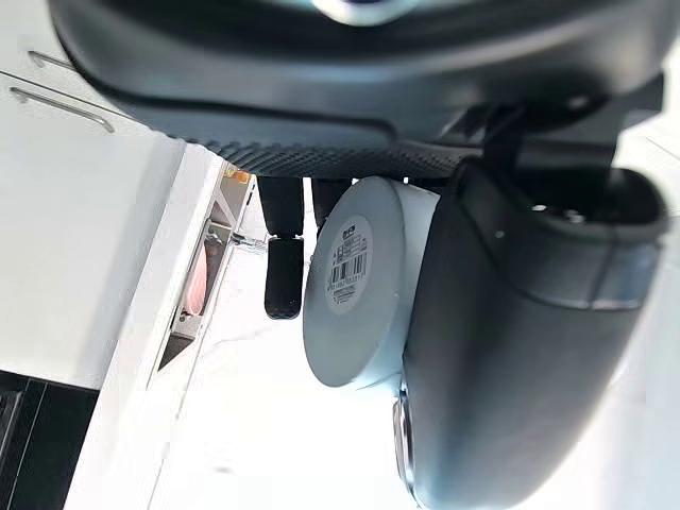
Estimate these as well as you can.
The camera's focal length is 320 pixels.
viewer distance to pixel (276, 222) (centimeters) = 15
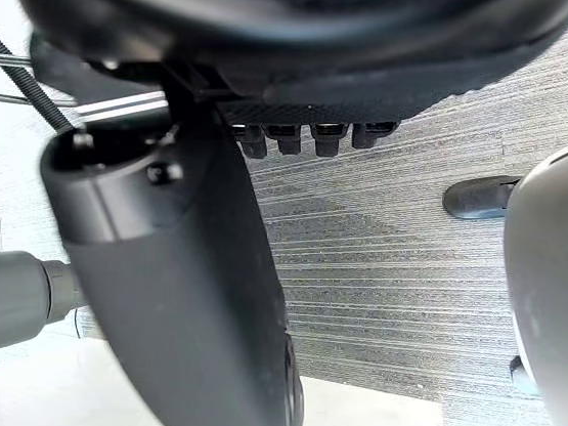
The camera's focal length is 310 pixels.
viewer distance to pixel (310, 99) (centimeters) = 6
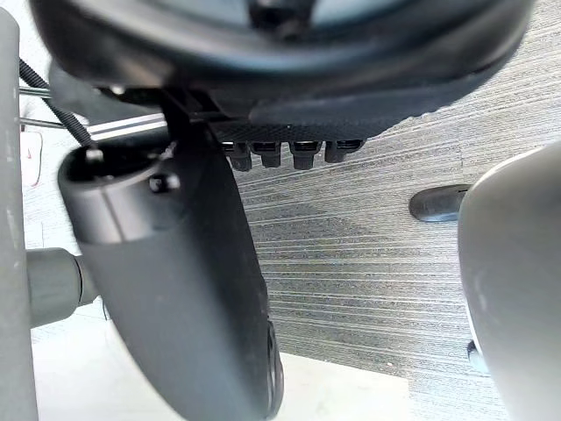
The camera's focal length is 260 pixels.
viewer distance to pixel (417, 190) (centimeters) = 56
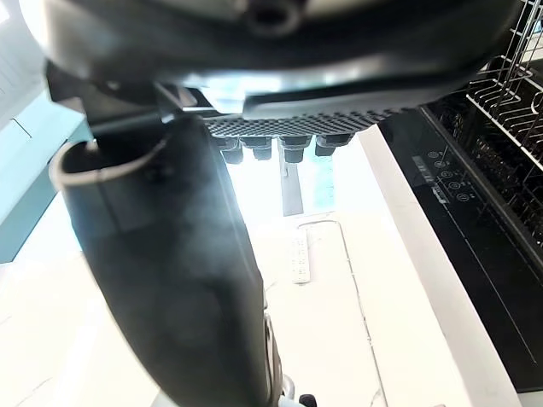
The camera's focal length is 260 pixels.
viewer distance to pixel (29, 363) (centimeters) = 92
